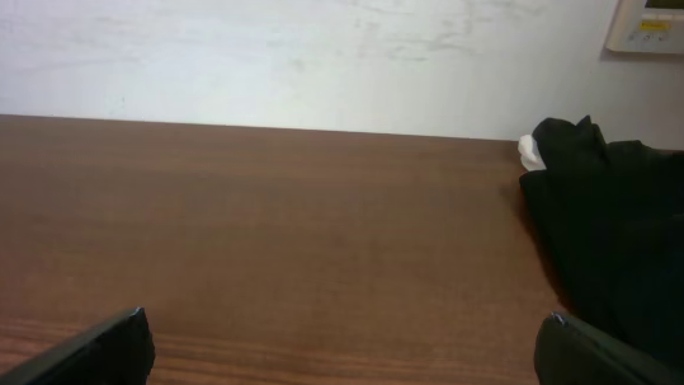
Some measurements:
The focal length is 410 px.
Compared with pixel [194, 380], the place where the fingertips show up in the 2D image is higher.
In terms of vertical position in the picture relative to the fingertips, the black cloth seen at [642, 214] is further up.
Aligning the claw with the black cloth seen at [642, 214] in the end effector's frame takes 11.9 inches to the right and 5.3 inches down.
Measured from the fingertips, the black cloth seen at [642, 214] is 17.5 inches away.
